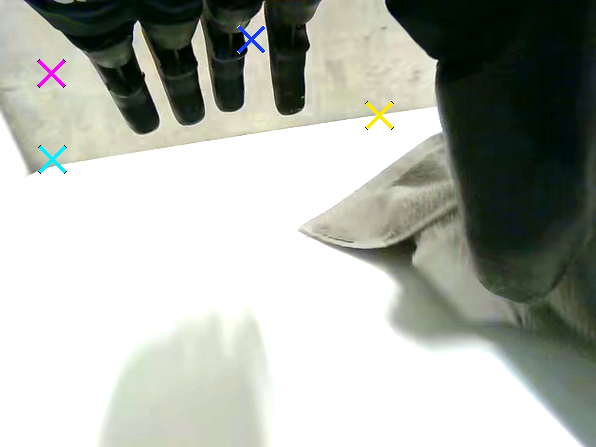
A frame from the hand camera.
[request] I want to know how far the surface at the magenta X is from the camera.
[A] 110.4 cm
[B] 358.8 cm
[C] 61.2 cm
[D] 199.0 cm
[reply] C
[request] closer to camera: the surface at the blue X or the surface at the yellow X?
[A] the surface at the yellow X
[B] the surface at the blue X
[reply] B
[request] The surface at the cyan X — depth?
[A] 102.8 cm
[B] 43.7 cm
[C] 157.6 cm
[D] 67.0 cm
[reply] D
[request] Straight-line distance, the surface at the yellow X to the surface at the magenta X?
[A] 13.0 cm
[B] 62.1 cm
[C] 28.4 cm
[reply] B
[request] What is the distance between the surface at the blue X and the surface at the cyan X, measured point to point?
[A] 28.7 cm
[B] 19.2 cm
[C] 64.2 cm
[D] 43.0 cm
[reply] D
